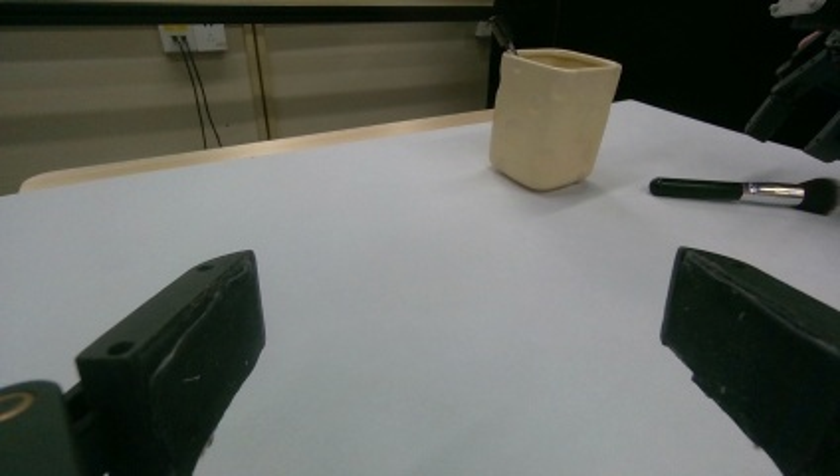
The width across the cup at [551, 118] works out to 97 mm.
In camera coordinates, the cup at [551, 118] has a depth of 350 mm.
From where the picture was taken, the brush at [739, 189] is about 387 mm away.
